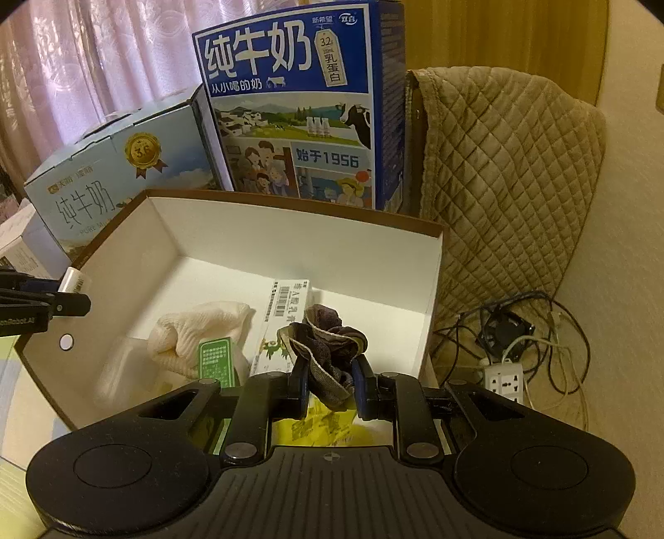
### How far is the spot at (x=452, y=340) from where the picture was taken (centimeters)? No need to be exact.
63 cm

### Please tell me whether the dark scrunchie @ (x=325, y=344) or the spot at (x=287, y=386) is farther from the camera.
The dark scrunchie @ (x=325, y=344)

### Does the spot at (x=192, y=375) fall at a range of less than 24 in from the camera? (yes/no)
Yes

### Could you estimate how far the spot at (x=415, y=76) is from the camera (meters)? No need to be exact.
0.31 m

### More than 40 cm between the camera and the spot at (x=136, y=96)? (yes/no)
Yes

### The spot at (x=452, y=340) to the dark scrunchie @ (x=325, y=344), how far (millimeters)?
573 mm

